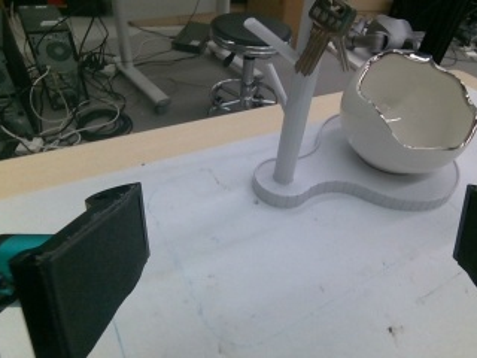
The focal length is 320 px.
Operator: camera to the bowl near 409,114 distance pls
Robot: The bowl near 409,114 sits about 37.8 centimeters away.
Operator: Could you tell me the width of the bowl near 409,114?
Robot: Just about 12.5 centimeters.
